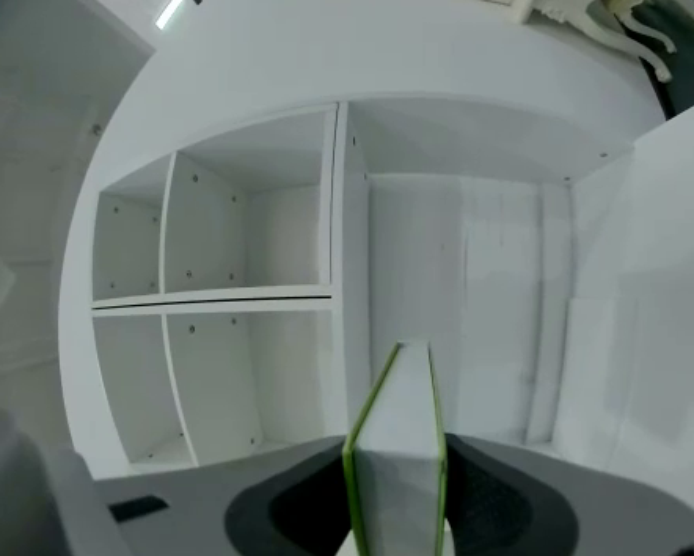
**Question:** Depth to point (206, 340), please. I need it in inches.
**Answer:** Around 18.2 inches.

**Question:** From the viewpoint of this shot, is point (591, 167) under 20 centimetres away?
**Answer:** nope

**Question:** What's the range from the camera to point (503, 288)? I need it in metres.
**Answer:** The depth is 0.479 metres.

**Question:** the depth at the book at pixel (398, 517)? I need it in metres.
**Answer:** About 0.060 metres.

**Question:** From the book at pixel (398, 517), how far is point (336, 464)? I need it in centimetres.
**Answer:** I get 3.3 centimetres.

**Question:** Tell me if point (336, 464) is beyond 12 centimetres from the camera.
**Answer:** nope

